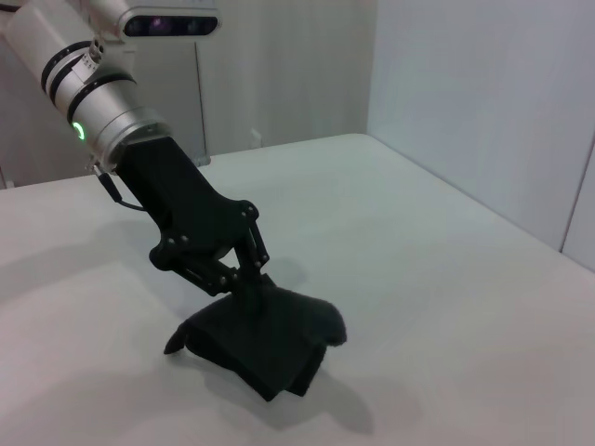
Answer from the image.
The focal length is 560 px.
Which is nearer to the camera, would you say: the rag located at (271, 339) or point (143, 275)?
The closer one is the rag located at (271, 339).

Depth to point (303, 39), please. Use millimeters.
It's about 1318 mm away.

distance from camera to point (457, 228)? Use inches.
25.2 in or so.

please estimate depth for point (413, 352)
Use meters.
Around 0.465 m.

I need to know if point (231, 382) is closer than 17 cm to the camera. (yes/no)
No

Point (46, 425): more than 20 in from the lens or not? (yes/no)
No

